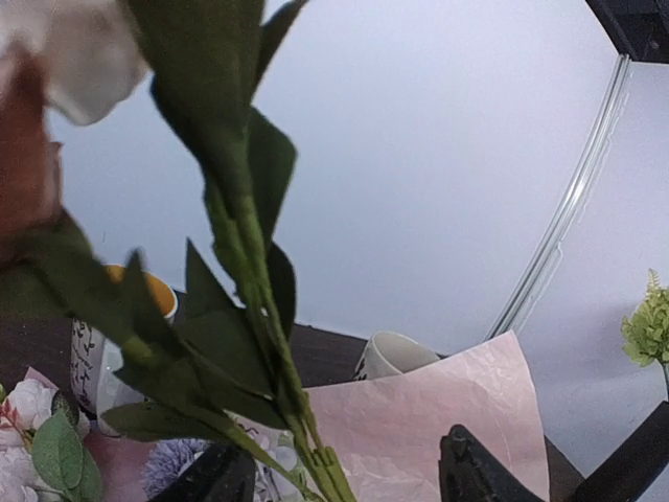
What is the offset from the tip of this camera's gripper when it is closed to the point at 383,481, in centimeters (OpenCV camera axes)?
(3.9, 17.1, 21.5)

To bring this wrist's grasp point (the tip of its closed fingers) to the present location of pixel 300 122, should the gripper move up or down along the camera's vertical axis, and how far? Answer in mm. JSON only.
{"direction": "up", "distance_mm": 263}

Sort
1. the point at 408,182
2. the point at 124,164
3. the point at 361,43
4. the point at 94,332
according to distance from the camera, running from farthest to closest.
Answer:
the point at 408,182, the point at 361,43, the point at 124,164, the point at 94,332

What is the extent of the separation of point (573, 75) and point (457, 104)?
373 millimetres

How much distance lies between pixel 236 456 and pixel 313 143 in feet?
1.661

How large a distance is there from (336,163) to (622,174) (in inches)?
26.50

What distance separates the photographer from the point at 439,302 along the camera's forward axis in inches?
28.92

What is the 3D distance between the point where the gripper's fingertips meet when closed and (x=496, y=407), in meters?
0.264

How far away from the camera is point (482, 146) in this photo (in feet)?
2.046

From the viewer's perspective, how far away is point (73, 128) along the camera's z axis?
388 mm

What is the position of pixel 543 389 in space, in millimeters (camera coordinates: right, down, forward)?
(454, 292, 675)

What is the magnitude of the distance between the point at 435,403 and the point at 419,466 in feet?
0.264

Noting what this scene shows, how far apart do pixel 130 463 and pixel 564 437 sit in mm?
772

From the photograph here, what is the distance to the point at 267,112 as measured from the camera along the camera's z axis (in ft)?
1.587

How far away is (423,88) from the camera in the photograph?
54.3cm

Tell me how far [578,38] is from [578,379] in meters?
0.787

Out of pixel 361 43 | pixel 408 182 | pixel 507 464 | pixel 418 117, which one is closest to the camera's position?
pixel 507 464

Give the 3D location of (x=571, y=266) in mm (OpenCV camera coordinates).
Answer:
(538, 12, 712)

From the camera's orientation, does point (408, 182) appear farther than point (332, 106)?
Yes

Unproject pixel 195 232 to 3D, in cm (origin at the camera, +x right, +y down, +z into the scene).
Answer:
(-23.0, -4.4, 51.6)

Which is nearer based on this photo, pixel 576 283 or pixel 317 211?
pixel 317 211

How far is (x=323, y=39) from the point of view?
0.463 meters

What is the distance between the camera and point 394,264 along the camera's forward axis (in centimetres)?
65.7

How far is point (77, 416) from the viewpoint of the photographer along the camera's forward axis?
182 millimetres

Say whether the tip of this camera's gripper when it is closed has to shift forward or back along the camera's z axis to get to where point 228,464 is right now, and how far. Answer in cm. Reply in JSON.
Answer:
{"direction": "back", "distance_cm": 2.4}

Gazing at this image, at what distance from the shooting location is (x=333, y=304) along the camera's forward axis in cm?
64.8

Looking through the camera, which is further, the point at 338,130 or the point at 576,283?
the point at 576,283
